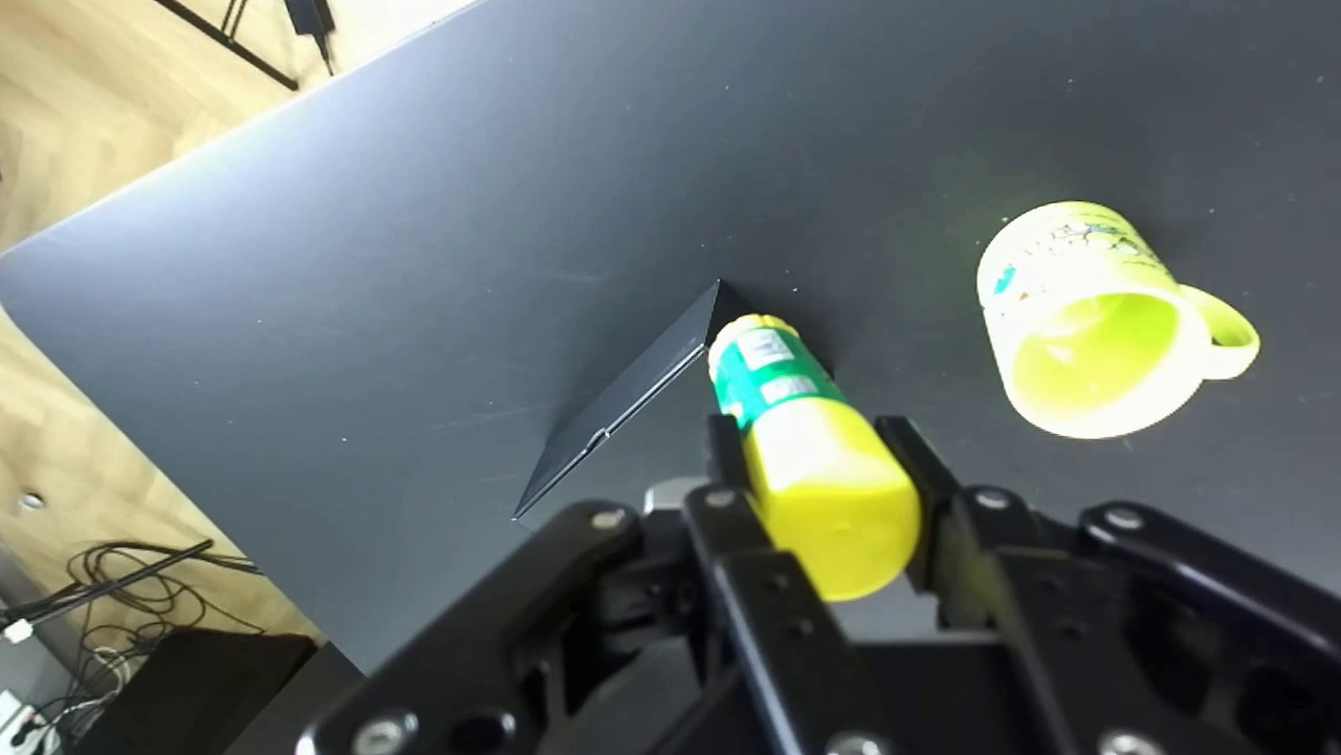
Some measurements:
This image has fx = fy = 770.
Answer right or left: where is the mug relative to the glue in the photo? right
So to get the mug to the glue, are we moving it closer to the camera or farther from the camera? closer
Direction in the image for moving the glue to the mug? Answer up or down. up
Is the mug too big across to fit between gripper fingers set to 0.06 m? Yes.
